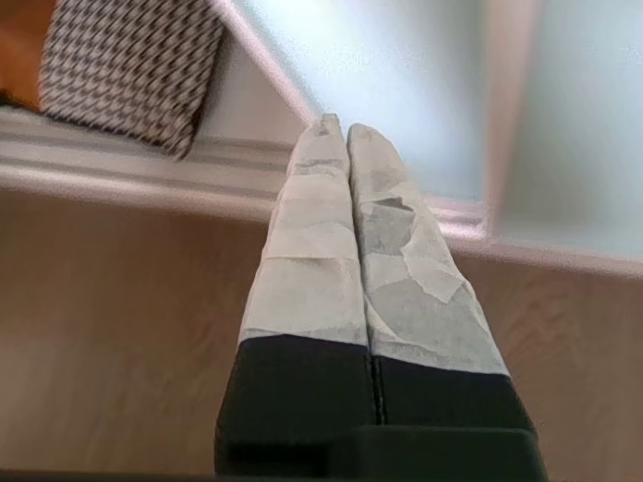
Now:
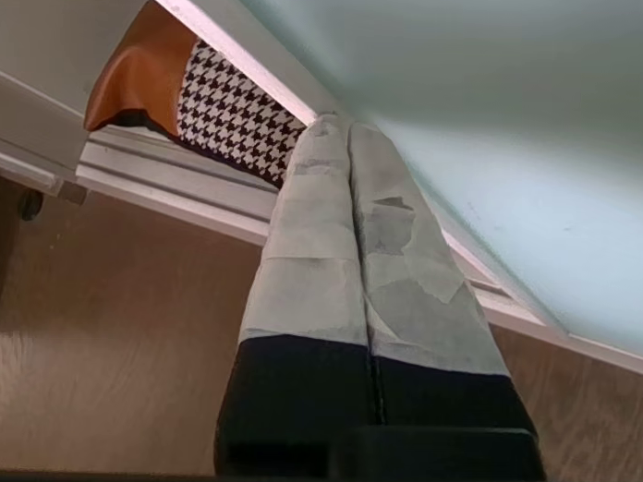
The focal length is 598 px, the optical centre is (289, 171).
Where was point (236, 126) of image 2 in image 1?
[102, 93]
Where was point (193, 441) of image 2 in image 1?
[91, 390]
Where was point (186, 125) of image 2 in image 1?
[51, 98]
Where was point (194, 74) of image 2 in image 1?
[55, 50]
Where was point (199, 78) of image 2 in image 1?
[60, 53]
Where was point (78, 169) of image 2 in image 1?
out of view
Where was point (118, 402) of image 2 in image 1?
[10, 373]
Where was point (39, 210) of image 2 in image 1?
out of view
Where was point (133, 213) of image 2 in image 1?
[0, 196]
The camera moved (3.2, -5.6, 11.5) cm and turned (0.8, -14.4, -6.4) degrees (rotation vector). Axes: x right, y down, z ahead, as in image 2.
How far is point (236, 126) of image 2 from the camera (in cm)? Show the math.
Match in image 1: (102, 93)
Lens distortion: small
Corrected for the turn = (102, 93) rotated by (-0.8, 14.4, 6.4) degrees = (267, 93)
Disparity in y = 93 − 126 = -33 px
Pixels from centre = 93 − 171 = -78 px
Depth = (focal length × move down − pixels from centre × move ahead) ÷ disparity = (598 × (-5.6) − (-78) × 11.5) ÷ (-33) = (-3348.8 − (-897)) ÷ (-33) = -2451.8 ÷ (-33) = 74.3 cm
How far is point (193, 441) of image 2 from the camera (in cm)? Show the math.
Match in image 1: (91, 390)
Lens distortion: small
Corrected for the turn = (91, 390) rotated by (-0.8, 14.4, 6.4) degrees = (225, 373)
Disparity in y = 373 − 441 = -68 px
Pixels from centre = 373 − 171 = 202 px
Depth = (focal length × move down − pixels from centre × move ahead) ÷ disparity = (598 × (-5.6) − 202 × 11.5) ÷ (-68) = (-3348.8 − 2323) ÷ (-68) = -5671.8 ÷ (-68) = 83.4 cm
